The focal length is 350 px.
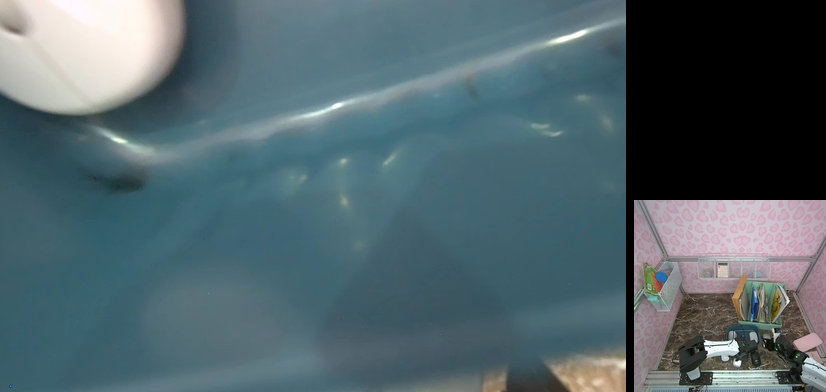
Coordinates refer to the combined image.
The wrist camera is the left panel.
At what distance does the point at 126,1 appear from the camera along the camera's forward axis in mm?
69

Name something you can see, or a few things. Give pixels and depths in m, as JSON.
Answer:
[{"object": "white mouse", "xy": [82, 14], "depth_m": 0.069}]

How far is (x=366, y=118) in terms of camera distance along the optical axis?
8.6cm

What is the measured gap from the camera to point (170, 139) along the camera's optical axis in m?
0.101

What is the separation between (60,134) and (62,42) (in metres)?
0.034

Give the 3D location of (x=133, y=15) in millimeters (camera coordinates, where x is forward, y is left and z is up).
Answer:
(71, 34, 33)

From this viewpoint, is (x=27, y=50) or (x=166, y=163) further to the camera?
(x=166, y=163)

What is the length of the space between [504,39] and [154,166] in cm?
9.6

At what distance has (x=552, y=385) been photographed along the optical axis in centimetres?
7.4

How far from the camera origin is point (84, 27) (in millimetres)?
71

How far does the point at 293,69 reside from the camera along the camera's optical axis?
3.42 inches

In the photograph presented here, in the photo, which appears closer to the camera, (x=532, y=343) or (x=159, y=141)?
(x=532, y=343)

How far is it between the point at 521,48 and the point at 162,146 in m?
0.096

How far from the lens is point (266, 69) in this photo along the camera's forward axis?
3.47 inches

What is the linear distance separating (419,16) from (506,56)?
22 millimetres

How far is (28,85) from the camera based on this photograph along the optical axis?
84 millimetres

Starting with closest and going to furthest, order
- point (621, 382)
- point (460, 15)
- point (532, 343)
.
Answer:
point (532, 343) → point (460, 15) → point (621, 382)

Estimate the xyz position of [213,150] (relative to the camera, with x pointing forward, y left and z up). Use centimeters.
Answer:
(9.9, 2.6, 1.2)
